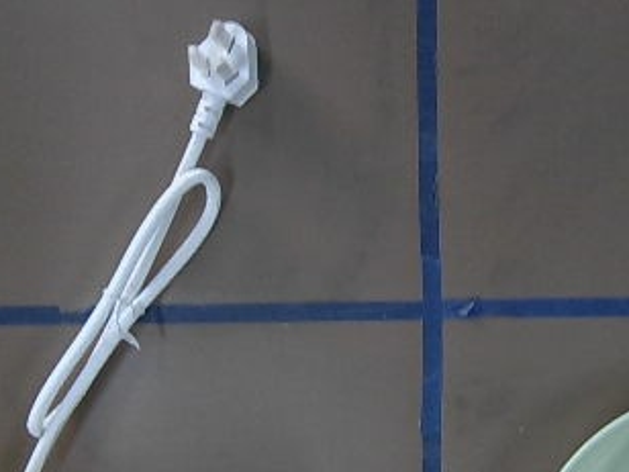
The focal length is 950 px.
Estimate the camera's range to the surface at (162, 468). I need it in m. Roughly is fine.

It's roughly 0.49 meters from the lens.

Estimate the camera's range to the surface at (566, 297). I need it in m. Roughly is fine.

0.48 meters, roughly.

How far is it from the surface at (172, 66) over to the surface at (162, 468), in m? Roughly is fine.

My estimate is 0.21 meters.

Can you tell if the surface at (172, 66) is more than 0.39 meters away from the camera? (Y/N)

Y

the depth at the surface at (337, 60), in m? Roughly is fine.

It's roughly 0.49 meters from the lens.

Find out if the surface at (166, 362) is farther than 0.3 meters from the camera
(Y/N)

Y

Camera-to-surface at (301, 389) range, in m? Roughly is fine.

Looks like 0.49 meters.

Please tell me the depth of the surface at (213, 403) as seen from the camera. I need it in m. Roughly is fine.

About 0.49 meters from the camera.

